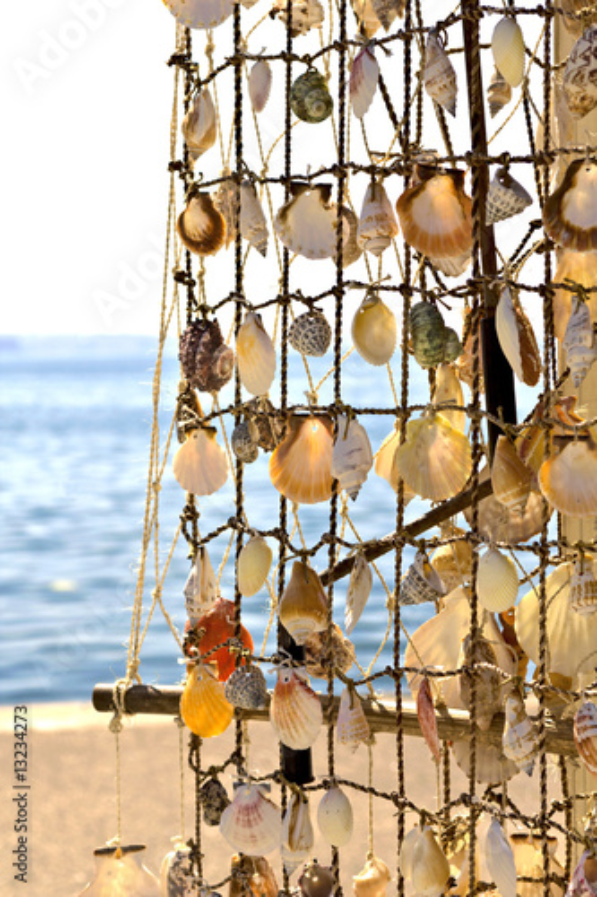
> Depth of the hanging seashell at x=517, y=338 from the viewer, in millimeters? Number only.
1020
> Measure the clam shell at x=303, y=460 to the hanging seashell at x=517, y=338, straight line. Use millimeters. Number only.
159
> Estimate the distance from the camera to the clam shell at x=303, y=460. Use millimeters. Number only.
1092
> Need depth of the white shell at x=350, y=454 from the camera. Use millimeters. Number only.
1060
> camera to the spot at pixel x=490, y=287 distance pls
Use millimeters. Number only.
1060
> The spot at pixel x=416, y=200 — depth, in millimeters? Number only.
1041
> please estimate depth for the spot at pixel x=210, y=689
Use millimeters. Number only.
1173
